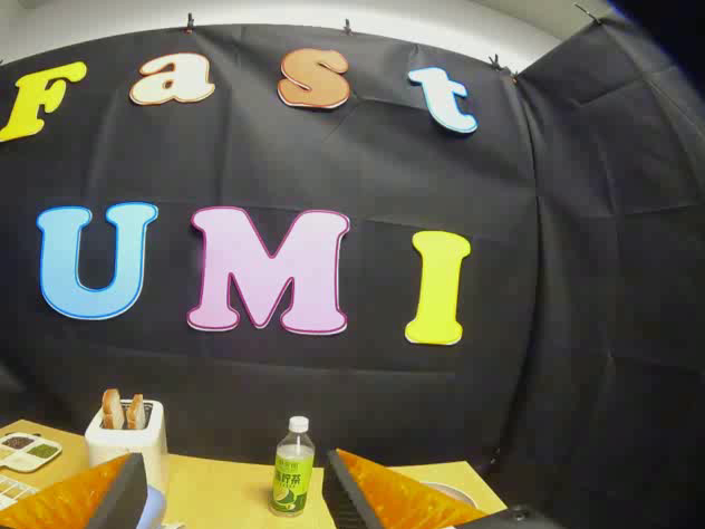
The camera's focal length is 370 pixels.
Can you tell how far the white toaster is from the camera?
=> 39.1 centimeters
Find a small divided dish and give the pixel.
=> (22, 451)
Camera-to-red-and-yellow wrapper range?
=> The camera can't see the red-and-yellow wrapper from here.
Depth comparison between the spot at pixel (75, 409) and the spot at pixel (500, 121): which is farther?
=> The spot at pixel (500, 121)
So is the green-labelled bottle further from the camera than 100 centimeters, would you say?
=> No
